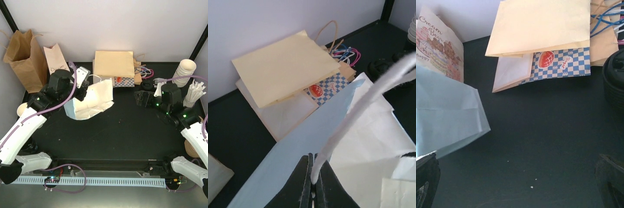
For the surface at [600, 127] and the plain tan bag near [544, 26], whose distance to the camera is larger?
the plain tan bag near [544, 26]
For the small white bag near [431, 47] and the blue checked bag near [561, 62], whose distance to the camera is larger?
the small white bag
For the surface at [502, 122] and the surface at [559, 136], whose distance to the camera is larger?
the surface at [502, 122]
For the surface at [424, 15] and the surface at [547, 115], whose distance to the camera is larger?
the surface at [424, 15]
